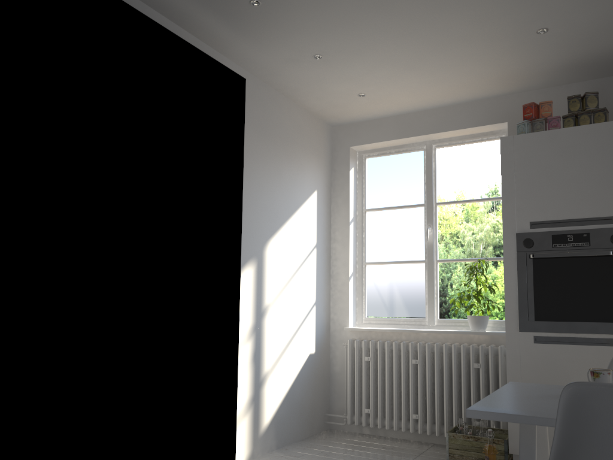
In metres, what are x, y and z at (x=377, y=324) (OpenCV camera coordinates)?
(0.59, 0.61, 4.43)

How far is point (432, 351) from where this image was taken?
3910 millimetres

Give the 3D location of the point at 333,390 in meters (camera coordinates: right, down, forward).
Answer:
(0.22, 1.16, 4.40)

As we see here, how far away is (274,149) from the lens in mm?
3848

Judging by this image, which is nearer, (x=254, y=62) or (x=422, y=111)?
(x=254, y=62)

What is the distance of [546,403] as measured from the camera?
1794 mm

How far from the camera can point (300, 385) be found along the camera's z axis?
4.02 m

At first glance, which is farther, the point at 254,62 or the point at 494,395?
the point at 254,62

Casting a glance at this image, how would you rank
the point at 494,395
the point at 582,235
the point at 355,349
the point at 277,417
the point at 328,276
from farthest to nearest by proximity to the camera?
1. the point at 328,276
2. the point at 355,349
3. the point at 277,417
4. the point at 582,235
5. the point at 494,395

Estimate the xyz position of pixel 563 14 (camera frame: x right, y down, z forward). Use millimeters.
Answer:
(1387, -1276, 2861)

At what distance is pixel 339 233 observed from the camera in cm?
452

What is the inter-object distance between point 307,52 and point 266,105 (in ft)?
1.91

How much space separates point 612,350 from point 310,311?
2081 mm

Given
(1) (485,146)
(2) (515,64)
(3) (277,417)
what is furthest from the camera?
(1) (485,146)

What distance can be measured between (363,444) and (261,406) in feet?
2.81

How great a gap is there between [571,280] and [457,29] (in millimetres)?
1605

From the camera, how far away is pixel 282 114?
13.0 ft

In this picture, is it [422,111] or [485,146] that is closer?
[422,111]

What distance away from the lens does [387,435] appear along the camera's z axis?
13.5ft

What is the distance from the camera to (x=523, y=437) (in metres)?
1.80

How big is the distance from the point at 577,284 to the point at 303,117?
234 cm

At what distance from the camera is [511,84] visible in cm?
375

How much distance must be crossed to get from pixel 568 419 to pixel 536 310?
195 centimetres
